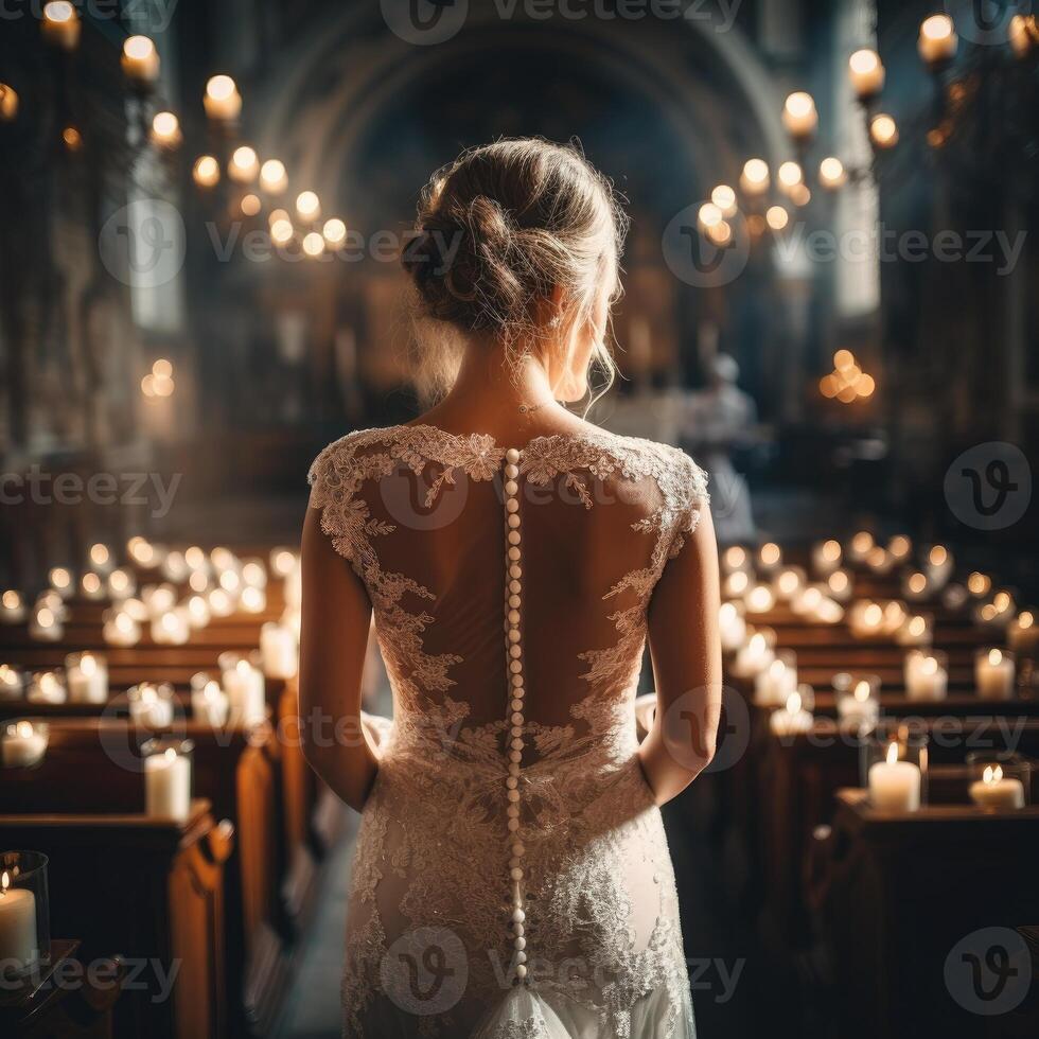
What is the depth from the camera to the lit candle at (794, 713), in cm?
351.4
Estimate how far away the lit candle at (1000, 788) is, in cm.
261.3
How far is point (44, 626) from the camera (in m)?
4.90
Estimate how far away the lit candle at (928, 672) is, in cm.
368.8
